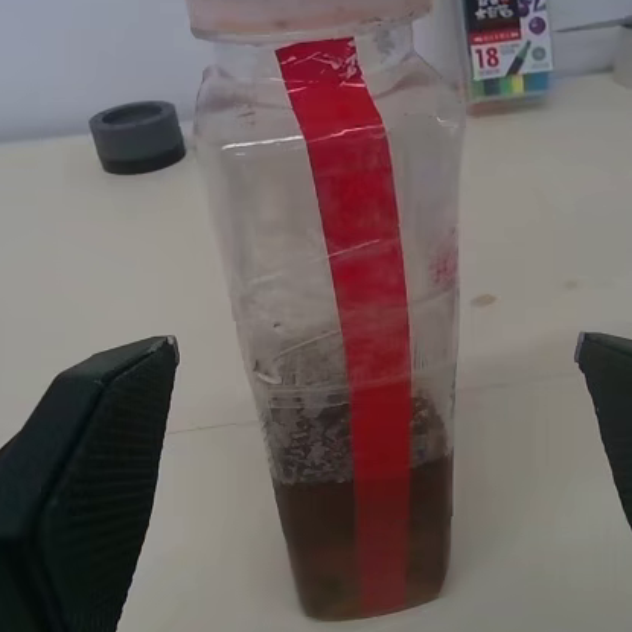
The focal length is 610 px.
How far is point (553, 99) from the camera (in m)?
0.49
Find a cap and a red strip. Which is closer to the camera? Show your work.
Cap: pixel (139, 137), depth ≈ 42.8 cm
Red strip: pixel (338, 118), depth ≈ 9.6 cm
Compare the depths: 9.6 < 42.8
Answer: red strip
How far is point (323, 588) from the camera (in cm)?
14.9
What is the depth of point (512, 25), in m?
0.46
